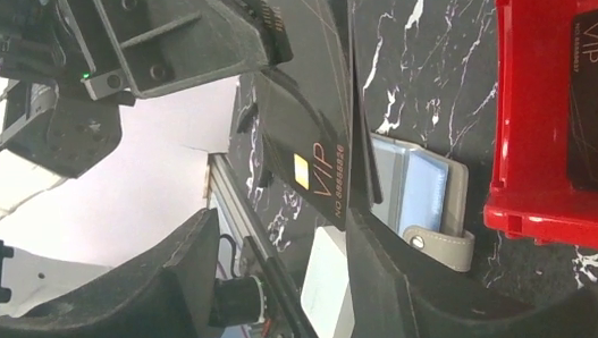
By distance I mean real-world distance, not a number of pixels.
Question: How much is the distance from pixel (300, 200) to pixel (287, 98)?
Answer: Somewhere around 41.3 centimeters.

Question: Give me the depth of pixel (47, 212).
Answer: Roughly 84.4 centimeters.

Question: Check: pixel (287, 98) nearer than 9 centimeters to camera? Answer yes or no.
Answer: No

